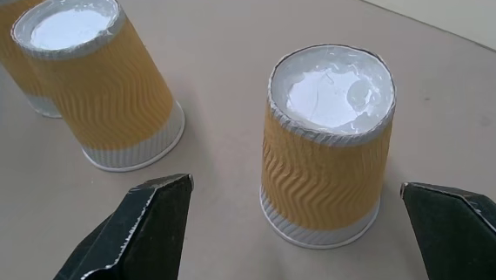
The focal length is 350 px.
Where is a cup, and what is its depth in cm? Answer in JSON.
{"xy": [331, 99], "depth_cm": 13.4}
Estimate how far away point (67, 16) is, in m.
0.181
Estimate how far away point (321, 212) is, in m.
0.157
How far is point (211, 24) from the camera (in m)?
0.309
